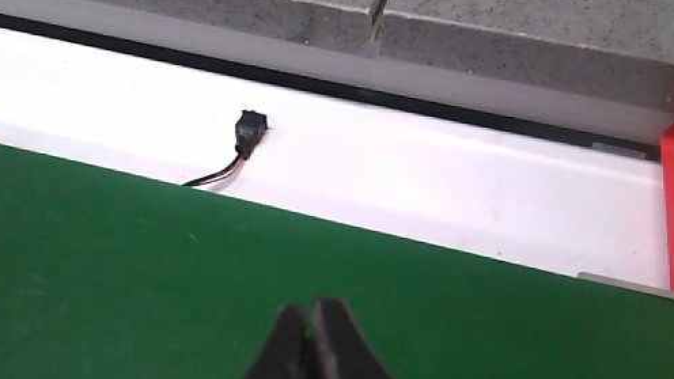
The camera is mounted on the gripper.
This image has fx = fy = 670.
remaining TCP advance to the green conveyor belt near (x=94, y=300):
21 centimeters.
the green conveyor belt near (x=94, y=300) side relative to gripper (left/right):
Left.
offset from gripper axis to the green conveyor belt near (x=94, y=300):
Left: 11 centimeters, then down: 11 centimeters.
